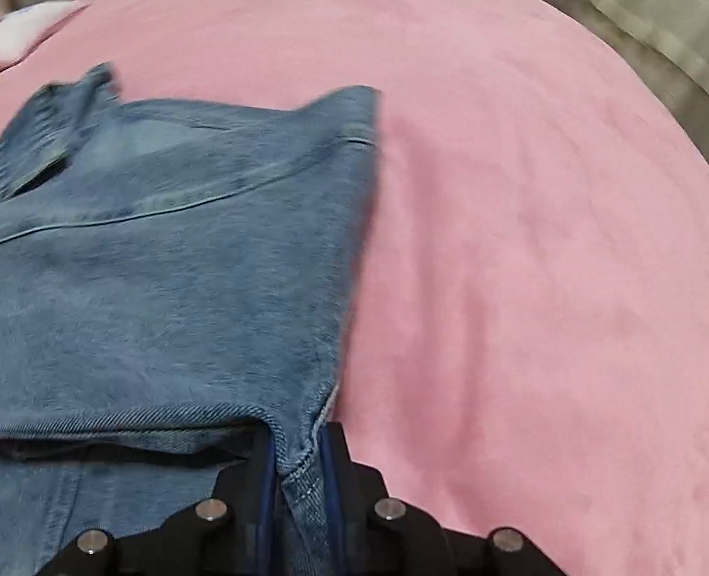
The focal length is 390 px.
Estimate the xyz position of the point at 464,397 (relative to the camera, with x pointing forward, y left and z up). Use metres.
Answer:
(0.152, -0.046, -0.044)

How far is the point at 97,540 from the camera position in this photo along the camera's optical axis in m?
0.05

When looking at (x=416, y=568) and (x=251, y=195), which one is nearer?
(x=416, y=568)

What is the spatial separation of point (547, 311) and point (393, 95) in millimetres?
189

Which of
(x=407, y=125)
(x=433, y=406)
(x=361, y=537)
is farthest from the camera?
(x=407, y=125)

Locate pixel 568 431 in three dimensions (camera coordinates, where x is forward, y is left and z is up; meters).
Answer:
(0.144, -0.096, -0.058)

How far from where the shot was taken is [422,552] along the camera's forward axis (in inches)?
2.42

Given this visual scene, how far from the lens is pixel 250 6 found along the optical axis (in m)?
0.42

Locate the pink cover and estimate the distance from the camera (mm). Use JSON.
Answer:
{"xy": [552, 275], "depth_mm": 185}

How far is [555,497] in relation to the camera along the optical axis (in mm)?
130

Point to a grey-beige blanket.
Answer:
[680, 53]

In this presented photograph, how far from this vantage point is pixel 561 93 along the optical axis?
29.0 cm

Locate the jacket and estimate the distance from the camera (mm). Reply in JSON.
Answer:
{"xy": [119, 289], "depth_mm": 151}

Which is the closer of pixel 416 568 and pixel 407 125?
pixel 416 568

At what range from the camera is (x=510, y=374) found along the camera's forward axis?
0.517 ft

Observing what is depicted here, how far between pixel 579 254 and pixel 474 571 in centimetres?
18.3

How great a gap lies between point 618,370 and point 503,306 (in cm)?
7.1

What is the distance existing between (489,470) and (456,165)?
16.9 cm

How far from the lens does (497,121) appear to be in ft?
0.83

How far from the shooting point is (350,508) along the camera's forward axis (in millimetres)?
76
